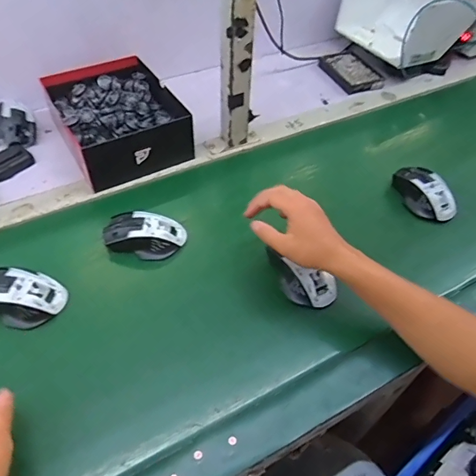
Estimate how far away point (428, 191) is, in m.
0.67
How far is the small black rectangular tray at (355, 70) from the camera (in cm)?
94.9
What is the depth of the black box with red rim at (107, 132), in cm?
73.4
